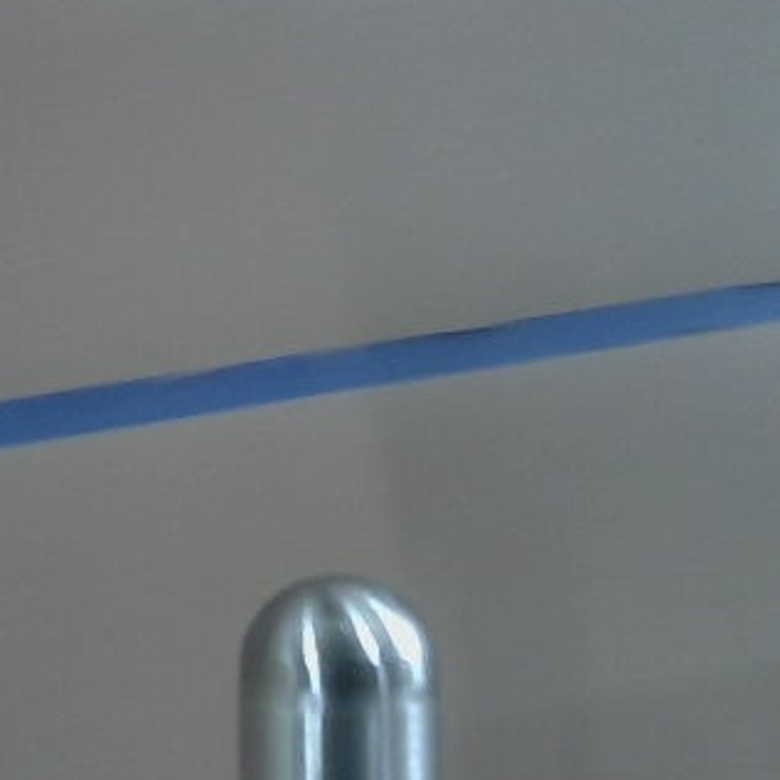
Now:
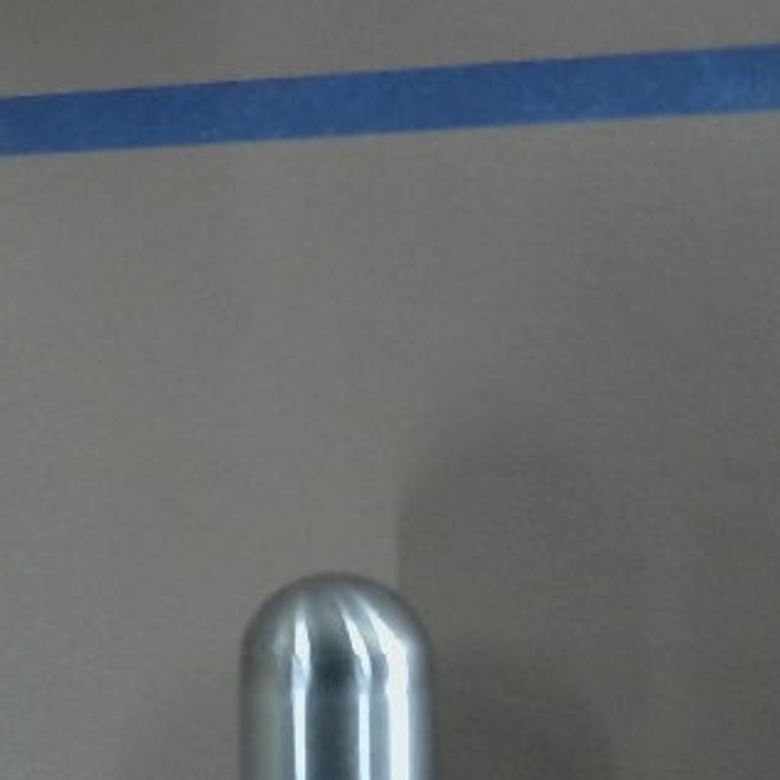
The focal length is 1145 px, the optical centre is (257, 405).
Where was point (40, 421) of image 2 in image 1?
out of view
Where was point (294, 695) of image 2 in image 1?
moved
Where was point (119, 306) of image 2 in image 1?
out of view
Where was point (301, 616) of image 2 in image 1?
moved
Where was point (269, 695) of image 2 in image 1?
moved
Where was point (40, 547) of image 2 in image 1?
out of view
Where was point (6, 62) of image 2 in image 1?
out of view
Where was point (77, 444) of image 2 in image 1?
out of view
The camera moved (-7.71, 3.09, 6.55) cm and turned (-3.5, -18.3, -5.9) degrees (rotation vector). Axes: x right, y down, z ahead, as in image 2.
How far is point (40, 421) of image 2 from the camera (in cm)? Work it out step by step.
Same point in image 1: out of view, so can't triangulate
Depth by eye ≈ 18.2 cm
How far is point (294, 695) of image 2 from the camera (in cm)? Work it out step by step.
Same point in image 1: it moved, so can't triangulate
Depth by eye ≈ 14.1 cm
